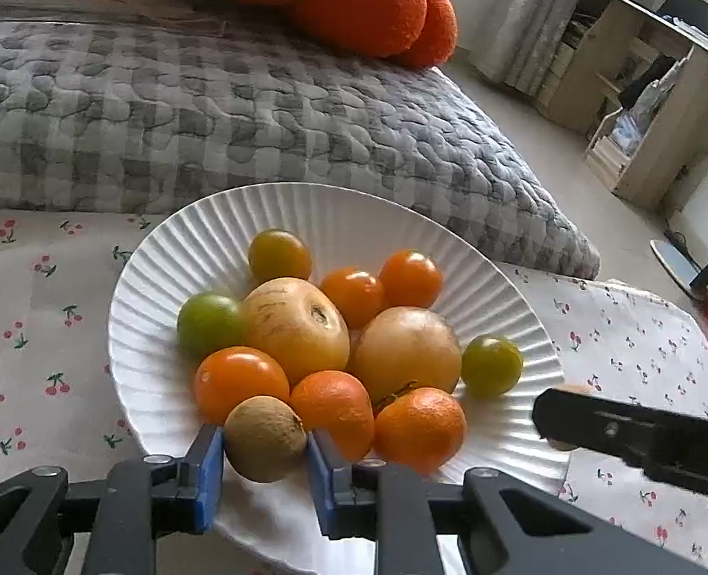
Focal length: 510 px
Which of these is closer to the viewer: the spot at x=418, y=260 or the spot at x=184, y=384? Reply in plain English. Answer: Going with the spot at x=184, y=384.
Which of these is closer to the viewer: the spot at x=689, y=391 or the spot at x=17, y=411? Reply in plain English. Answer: Going with the spot at x=17, y=411.
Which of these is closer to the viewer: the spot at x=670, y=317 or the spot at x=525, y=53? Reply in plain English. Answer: Going with the spot at x=670, y=317.
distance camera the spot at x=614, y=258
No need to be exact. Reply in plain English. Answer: The camera is 1.42 metres from the spot at x=614, y=258.
